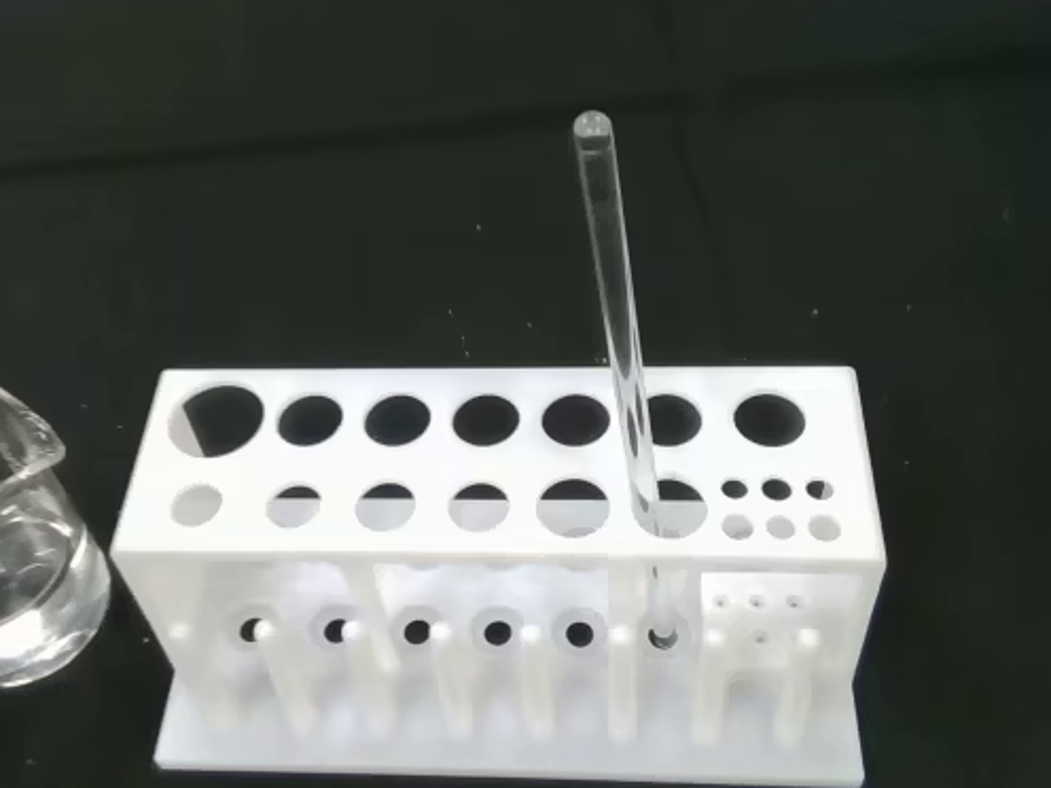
- Judging by the image, how wide do you think the rack is in inches?
= 5.2
- i need the depth for the rod
Measure in inches.
= 12.3
- What's the real length of the rack, longest dimension in inches?
= 8.8
